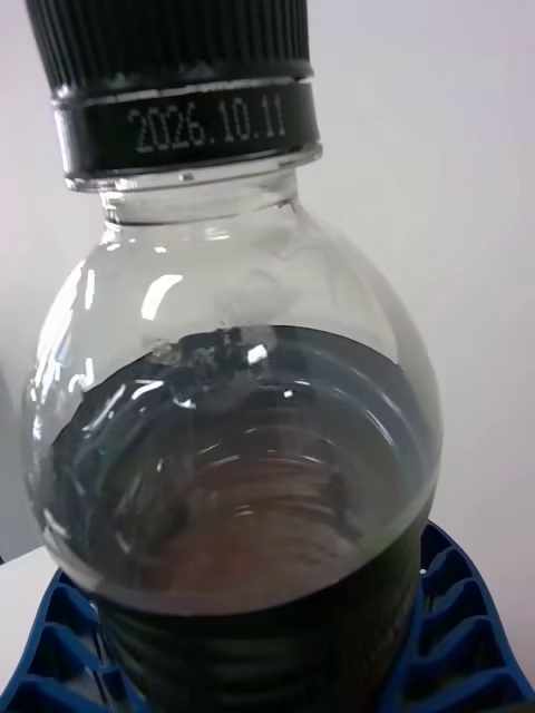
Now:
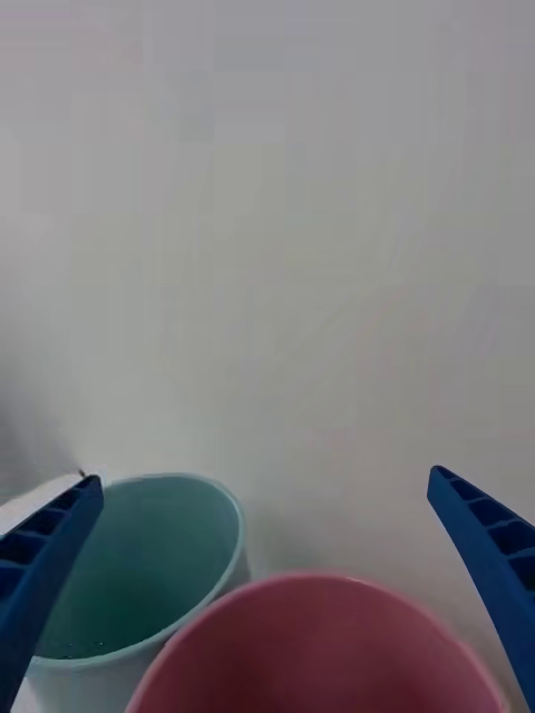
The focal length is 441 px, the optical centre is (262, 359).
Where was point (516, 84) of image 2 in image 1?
out of view
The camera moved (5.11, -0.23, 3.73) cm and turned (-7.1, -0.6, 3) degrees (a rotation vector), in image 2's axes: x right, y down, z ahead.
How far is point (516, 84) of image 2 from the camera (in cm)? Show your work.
Match in image 1: out of view, so can't triangulate
Estimated depth ≈ 22.0 cm
